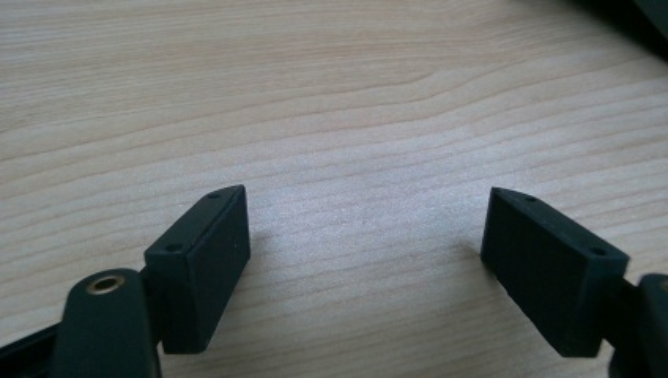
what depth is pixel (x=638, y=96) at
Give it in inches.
5.4
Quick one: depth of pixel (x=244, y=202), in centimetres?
8.7
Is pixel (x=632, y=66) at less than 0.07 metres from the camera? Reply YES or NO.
NO
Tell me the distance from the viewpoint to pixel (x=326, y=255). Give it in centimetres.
10.7
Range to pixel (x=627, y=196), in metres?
0.116
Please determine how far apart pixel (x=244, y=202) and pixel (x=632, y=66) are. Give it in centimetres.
16.8
